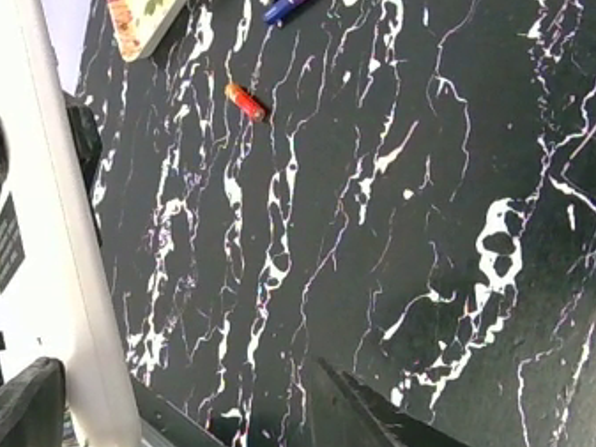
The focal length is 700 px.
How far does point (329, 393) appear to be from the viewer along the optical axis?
12.9 centimetres

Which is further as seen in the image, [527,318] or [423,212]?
[423,212]

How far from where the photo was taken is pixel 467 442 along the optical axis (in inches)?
13.36

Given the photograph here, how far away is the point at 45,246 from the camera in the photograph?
14.8cm

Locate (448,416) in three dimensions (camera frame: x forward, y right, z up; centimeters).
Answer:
(35.0, 7.4, -9.6)

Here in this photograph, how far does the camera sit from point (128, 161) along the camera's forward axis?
0.632 meters

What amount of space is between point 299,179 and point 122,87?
283 mm

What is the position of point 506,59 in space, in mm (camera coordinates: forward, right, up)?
(355, 98, 77)

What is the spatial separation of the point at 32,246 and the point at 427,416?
0.850 ft

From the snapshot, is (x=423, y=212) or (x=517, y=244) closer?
(x=517, y=244)

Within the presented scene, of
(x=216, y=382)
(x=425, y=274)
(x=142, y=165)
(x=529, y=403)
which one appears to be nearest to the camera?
(x=529, y=403)

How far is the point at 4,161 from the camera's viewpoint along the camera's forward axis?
0.514 feet

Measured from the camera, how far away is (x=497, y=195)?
348mm

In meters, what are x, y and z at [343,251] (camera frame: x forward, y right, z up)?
(0.417, 0.026, -0.017)

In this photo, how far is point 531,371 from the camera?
322 millimetres

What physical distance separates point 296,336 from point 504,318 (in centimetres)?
14.3

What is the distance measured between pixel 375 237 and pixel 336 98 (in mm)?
95

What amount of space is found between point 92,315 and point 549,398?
236 mm

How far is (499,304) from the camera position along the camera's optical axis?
0.339m

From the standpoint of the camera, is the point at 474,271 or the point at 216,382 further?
the point at 216,382

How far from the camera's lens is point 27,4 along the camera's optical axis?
16.6 cm

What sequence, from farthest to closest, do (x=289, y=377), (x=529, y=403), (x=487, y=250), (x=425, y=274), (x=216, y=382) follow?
(x=216, y=382), (x=289, y=377), (x=425, y=274), (x=487, y=250), (x=529, y=403)

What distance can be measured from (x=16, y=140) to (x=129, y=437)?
72 millimetres
